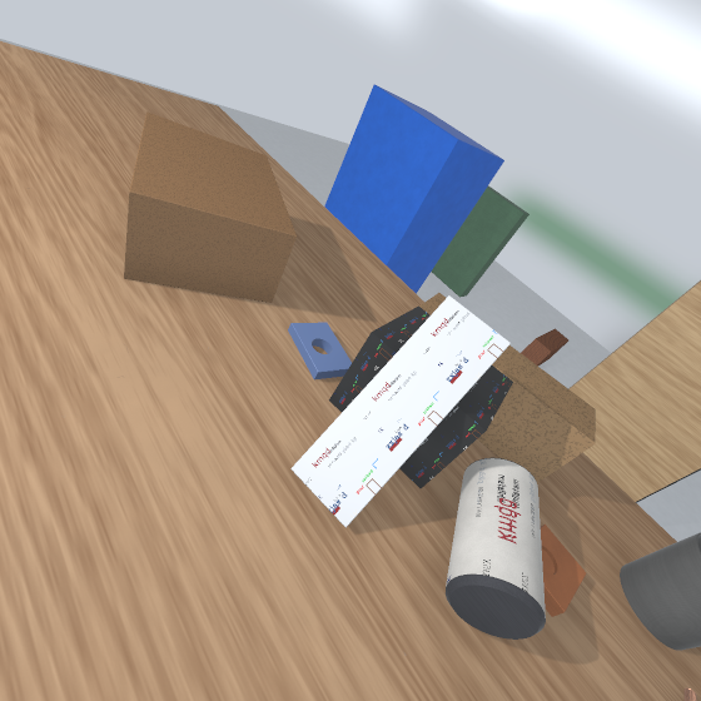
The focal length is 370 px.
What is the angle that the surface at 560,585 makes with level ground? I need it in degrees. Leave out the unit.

0

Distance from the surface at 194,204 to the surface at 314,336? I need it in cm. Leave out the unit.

18.0

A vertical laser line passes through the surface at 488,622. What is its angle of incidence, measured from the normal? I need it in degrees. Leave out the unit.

90

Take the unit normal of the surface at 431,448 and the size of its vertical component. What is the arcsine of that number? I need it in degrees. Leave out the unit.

0

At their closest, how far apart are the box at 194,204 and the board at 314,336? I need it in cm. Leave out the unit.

4.8

